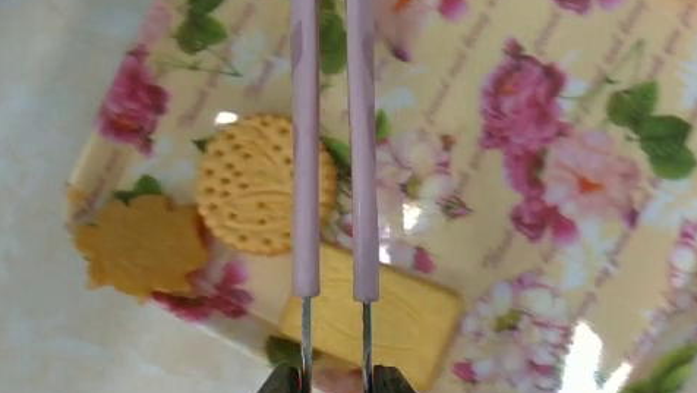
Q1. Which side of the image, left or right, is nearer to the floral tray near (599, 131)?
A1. right

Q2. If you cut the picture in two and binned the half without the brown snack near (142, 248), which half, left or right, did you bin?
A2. right

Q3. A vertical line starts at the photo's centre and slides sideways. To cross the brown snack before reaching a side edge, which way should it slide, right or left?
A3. left

